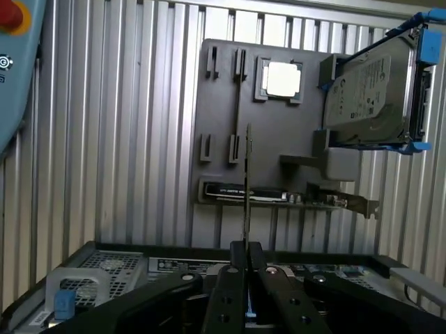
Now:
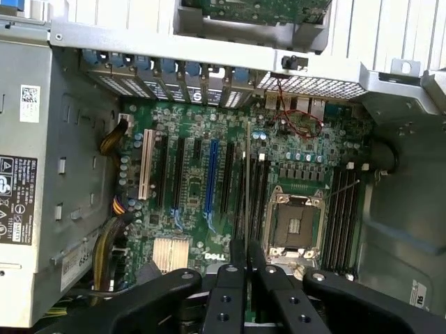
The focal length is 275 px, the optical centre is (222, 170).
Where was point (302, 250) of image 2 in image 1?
out of view
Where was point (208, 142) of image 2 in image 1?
hidden
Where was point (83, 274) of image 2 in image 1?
out of view
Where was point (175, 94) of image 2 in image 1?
hidden
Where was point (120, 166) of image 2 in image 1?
out of view
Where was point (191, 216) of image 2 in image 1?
out of view
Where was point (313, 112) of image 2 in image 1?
hidden
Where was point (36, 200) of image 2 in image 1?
out of view
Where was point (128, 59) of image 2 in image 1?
hidden
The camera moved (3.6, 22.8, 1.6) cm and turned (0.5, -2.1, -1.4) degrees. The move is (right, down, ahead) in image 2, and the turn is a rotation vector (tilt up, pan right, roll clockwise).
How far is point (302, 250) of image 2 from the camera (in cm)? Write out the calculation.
In image 1: out of view, so can't triangulate
Depth ≈ 36.9 cm
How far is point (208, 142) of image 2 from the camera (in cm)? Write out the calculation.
In image 1: hidden, so can't triangulate
Depth ≈ 35.2 cm
